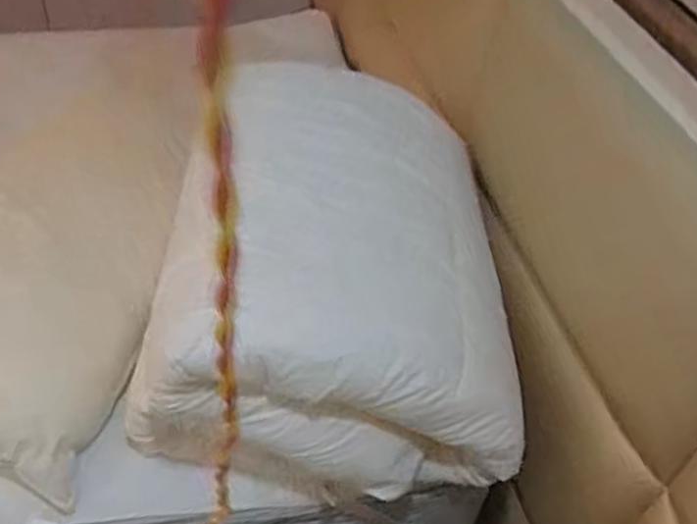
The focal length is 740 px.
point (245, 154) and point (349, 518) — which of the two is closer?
point (245, 154)

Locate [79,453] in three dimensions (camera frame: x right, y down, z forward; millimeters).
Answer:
(-367, 261, 970)

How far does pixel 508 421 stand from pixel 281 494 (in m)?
0.32

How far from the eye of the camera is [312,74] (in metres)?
1.04

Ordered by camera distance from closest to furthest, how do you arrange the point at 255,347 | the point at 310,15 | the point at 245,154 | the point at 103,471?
the point at 255,347 → the point at 245,154 → the point at 103,471 → the point at 310,15

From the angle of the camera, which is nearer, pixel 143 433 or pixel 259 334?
pixel 259 334

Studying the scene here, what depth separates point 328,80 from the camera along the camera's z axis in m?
1.05

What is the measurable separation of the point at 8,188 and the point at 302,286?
0.55 metres

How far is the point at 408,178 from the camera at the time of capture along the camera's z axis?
99.7cm

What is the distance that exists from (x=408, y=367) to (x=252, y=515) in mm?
342

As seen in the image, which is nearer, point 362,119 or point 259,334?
point 259,334

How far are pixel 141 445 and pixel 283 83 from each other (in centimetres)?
52.0

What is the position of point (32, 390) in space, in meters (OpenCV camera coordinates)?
(-0.420, 0.170, 0.946)

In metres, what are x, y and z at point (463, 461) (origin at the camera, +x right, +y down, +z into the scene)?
(0.140, 0.245, 0.907)

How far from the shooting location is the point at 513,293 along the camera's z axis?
3.400ft

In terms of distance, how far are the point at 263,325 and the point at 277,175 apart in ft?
0.70

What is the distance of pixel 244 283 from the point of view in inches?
30.76

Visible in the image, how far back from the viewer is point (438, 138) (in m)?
1.07

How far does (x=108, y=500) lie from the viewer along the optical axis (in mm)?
952

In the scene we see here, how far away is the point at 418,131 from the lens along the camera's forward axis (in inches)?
41.18

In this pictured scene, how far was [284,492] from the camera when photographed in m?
0.97

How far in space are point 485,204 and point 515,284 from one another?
0.12m

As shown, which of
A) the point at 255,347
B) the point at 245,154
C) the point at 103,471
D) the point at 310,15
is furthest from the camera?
the point at 310,15
